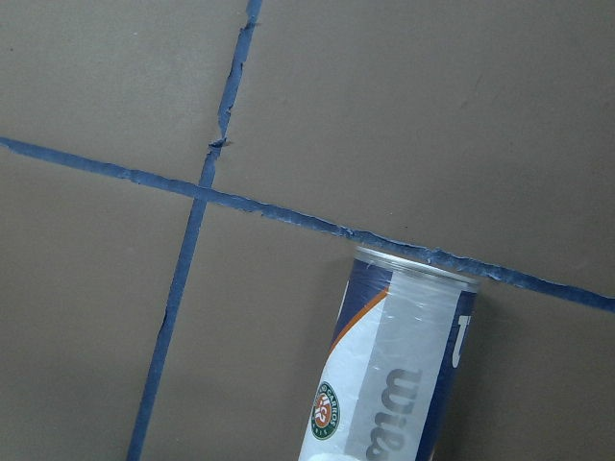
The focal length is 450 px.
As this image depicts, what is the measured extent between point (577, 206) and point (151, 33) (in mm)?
330

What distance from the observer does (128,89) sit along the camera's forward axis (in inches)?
13.41

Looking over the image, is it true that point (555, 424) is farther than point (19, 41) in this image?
No

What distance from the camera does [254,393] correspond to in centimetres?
32.0

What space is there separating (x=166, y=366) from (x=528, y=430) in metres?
0.255

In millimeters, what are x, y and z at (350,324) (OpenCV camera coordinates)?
(24, 52, 254)

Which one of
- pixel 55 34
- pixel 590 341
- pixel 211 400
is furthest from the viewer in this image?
pixel 55 34

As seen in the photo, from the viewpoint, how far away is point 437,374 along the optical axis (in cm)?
24.3

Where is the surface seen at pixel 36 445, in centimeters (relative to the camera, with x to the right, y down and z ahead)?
(-20.8, 16.3, 34.1)

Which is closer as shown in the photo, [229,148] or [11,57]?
[229,148]

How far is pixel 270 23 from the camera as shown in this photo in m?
0.328

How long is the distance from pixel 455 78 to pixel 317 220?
0.451 feet

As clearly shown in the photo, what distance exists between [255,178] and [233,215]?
0.032 meters

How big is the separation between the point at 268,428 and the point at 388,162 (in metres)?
0.207

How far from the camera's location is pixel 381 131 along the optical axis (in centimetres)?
31.5

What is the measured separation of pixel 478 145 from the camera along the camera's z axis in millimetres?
306

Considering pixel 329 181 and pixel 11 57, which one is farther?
pixel 11 57

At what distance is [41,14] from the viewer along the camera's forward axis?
1.155ft

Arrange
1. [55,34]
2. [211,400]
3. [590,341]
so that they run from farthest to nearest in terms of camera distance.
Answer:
[55,34] > [211,400] > [590,341]

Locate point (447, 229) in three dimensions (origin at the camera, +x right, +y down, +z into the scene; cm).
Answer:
(9.5, -0.3, 30.6)

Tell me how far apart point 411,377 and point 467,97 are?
0.631ft

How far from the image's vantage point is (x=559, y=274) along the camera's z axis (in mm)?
296

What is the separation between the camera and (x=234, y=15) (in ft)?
1.090
